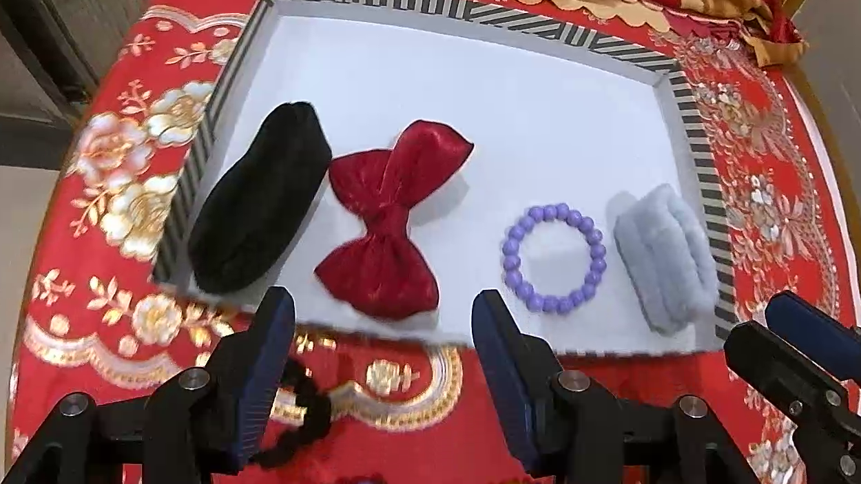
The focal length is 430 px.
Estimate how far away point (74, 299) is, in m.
0.202
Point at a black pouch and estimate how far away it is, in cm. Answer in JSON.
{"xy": [259, 206], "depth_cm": 19.3}
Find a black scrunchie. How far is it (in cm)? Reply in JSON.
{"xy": [300, 421], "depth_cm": 19.2}
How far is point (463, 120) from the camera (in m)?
0.270
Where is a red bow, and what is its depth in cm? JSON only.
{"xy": [393, 223], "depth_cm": 21.2}
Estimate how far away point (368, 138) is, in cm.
26.0
